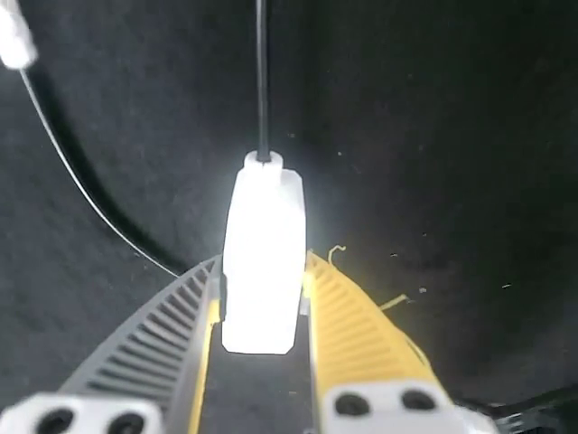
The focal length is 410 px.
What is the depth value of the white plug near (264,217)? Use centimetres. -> About 11.2 centimetres
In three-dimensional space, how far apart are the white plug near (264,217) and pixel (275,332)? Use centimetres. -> About 3.9 centimetres
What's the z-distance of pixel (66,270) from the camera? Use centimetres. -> About 14.7 centimetres
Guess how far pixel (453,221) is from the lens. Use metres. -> About 0.159 metres
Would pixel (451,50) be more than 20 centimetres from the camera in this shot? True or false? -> False
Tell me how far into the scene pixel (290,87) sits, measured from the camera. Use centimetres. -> About 12.2 centimetres
